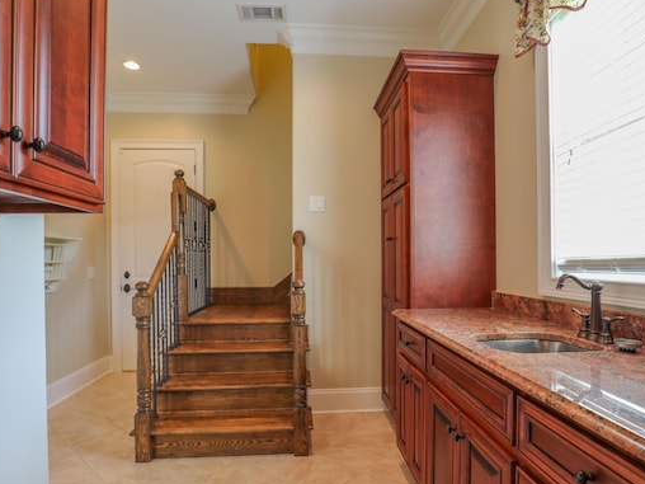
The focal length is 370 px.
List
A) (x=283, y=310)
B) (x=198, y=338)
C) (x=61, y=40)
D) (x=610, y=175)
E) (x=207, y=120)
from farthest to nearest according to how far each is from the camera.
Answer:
(x=207, y=120) > (x=283, y=310) > (x=198, y=338) > (x=610, y=175) > (x=61, y=40)

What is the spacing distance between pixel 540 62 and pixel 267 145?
278cm

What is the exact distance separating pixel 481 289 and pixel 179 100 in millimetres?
3503

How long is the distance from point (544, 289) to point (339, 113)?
78.5 inches

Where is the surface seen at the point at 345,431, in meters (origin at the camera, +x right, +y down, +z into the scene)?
(0.16, 1.33, 2.53)

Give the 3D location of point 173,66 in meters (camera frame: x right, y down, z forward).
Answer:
(-1.34, -1.57, 3.36)

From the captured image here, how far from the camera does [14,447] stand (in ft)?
3.46

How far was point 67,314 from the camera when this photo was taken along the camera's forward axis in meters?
3.31

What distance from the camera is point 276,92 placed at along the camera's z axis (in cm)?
404

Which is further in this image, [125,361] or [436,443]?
[125,361]

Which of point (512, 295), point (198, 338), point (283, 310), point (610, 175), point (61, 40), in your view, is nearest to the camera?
point (61, 40)

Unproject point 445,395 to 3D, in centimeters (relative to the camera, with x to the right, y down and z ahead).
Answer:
(47, 59, 139)

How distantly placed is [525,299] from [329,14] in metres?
2.34

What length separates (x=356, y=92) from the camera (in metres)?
3.00

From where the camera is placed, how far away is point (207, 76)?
11.6 ft

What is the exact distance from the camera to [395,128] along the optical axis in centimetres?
243

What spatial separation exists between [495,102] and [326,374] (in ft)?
7.31

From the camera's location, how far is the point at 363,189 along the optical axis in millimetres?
2968

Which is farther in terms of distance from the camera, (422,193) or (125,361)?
(125,361)

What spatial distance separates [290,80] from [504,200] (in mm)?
2840

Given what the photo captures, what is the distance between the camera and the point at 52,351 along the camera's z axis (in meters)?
3.10

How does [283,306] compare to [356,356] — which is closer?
[356,356]

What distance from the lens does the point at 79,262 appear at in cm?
353
